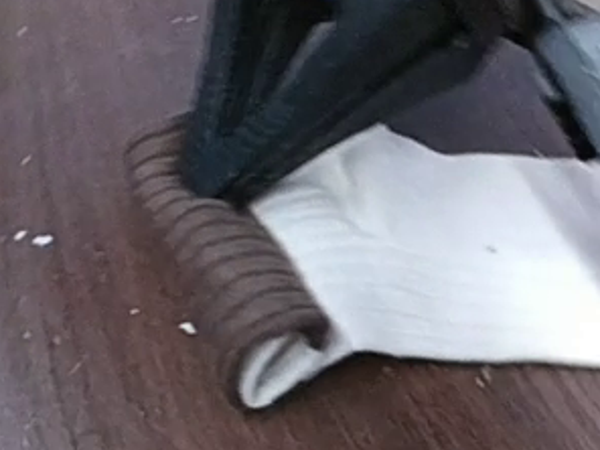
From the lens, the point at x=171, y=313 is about 17 cm away.
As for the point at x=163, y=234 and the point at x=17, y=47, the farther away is the point at x=17, y=47.
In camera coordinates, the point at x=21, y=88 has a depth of 22 cm.
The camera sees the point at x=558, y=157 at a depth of 22 cm.
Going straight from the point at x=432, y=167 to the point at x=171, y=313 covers 9 cm.
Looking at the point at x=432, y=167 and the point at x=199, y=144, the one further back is the point at x=432, y=167.
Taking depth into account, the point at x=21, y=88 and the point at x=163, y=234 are 9 cm apart.
